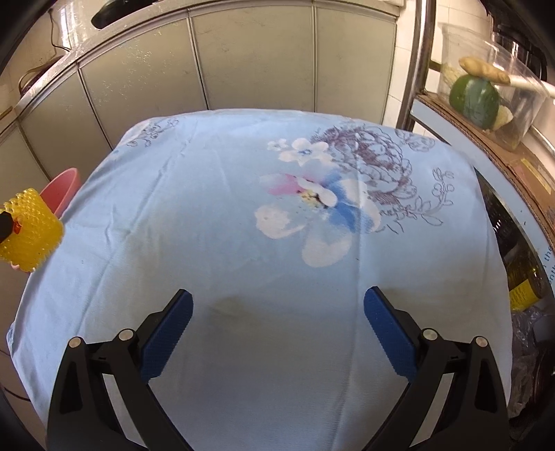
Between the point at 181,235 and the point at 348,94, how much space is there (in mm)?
865

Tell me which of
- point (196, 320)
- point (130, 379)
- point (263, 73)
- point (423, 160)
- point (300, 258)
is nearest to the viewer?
point (130, 379)

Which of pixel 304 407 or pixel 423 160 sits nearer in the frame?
pixel 304 407

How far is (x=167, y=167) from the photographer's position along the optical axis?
0.21 meters

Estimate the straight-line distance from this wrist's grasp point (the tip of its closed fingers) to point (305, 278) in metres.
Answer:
0.02

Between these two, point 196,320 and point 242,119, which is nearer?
point 196,320

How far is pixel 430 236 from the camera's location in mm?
144

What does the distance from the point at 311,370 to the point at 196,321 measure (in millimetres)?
76

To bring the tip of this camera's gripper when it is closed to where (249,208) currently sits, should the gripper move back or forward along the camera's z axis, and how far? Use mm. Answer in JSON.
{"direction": "forward", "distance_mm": 41}

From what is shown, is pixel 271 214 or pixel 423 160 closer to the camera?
pixel 271 214

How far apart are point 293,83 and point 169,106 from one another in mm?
436

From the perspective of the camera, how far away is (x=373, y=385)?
8.8 cm

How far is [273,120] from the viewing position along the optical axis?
0.768ft

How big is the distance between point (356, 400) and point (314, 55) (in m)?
0.85

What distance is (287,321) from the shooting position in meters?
0.12

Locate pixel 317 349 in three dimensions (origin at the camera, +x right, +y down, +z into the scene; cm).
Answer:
(2.3, 6.8, 10.7)

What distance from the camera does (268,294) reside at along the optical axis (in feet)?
0.42

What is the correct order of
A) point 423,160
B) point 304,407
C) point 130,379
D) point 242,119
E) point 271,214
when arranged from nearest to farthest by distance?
point 130,379, point 304,407, point 271,214, point 423,160, point 242,119

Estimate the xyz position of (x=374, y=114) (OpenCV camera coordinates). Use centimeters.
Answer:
(44.6, -53.3, 81.6)

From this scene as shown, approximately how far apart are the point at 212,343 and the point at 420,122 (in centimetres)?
44.1

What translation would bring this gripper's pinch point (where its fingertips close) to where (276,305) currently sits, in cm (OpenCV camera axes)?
(-0.2, 1.0, -0.5)

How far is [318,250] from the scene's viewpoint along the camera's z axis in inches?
5.71

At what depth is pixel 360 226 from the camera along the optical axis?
6.10 inches

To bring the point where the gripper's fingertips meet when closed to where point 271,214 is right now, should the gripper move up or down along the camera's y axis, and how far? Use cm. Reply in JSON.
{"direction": "up", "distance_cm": 4.8}

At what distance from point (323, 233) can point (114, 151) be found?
31.7cm

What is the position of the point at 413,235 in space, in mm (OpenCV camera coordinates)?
(108, 5, 146)

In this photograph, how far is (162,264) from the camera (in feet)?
0.47
